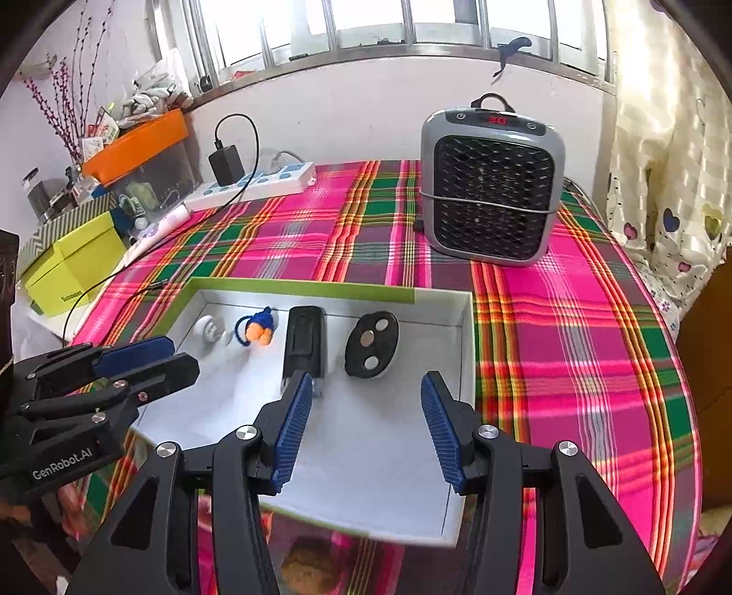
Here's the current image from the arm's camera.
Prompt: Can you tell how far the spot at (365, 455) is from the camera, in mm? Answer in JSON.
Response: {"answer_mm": 146}

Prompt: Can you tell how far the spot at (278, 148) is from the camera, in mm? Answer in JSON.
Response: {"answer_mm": 515}

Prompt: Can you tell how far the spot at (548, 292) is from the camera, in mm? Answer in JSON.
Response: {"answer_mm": 207}

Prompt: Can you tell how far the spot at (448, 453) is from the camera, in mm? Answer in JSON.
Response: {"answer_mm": 77}

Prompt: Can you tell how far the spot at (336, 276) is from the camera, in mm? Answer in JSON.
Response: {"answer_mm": 252}

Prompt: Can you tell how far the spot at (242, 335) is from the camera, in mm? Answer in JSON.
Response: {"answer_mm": 216}

